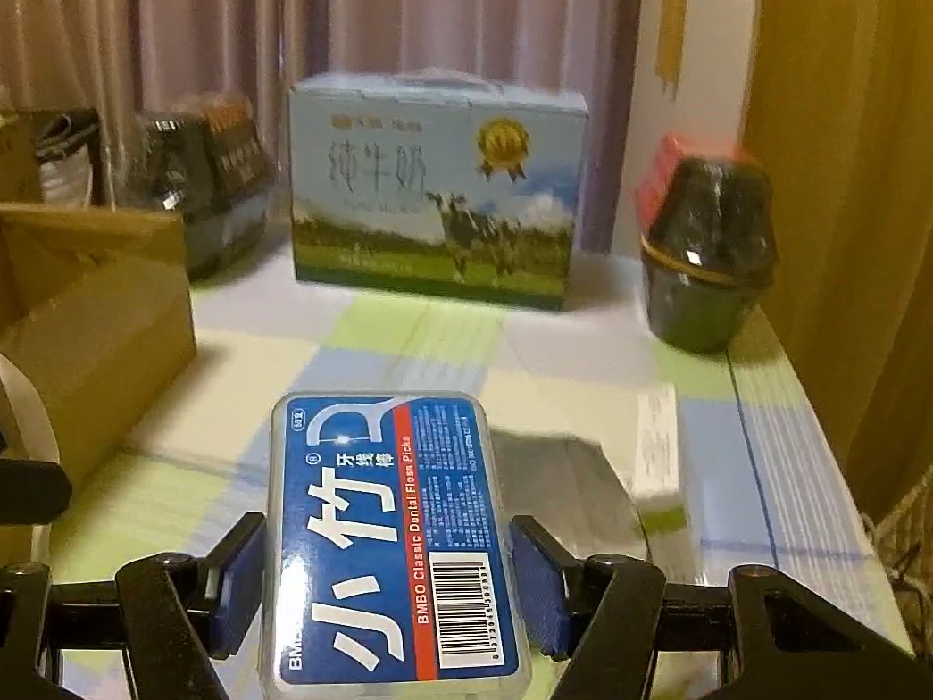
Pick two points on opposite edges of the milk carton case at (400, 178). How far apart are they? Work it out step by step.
Actual span ≈ 27.5 cm
Opposite edges: (290, 165), (581, 201)
Span in the image = √((581 − 290)² + (201 − 165)²) = 293 px
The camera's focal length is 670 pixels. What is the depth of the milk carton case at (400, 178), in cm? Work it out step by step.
Distance from the camera = focal length × actual span / span in the image = 670 × 27.5 / 293 = 62.9 cm
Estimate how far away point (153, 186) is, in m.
0.60
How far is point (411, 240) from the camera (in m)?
0.63
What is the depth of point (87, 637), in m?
0.08
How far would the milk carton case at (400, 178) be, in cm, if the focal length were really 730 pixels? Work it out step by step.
Distance from the camera = focal length × actual span / span in the image = 730 × 27.5 / 293 = 68.5 cm
